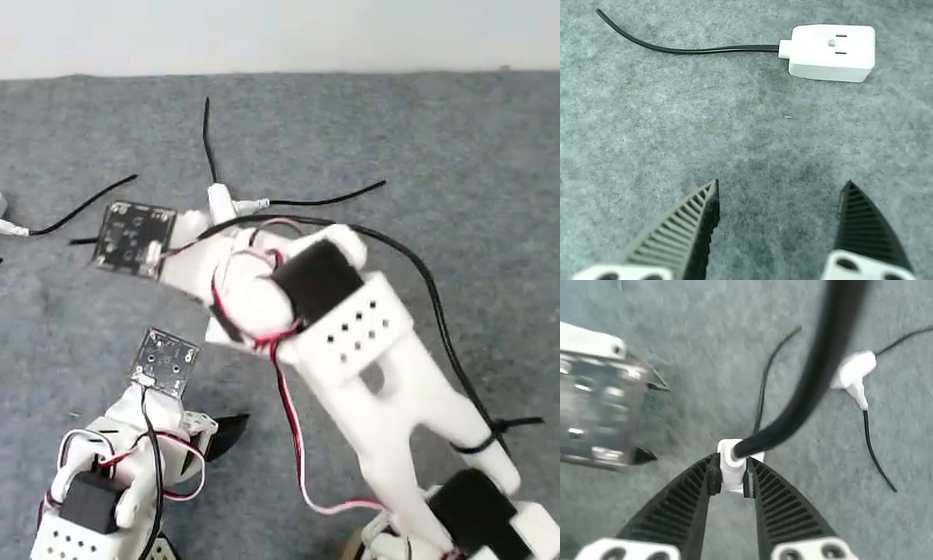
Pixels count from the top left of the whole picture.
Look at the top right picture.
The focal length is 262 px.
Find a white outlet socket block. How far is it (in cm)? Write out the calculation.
Pixel: (831, 52)
Opposite edges: (779, 51), (874, 54)
Size in pixels = sqrt((874 - 779)**2 + (54 - 51)**2) = 95 px
Actual size ~ 5.6 cm
Distance = focal length * actual size / size in pixels = 262 * 5.6 / 95 = 15.4 cm
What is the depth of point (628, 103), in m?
0.168
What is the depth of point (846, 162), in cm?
15.6
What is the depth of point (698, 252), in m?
0.087
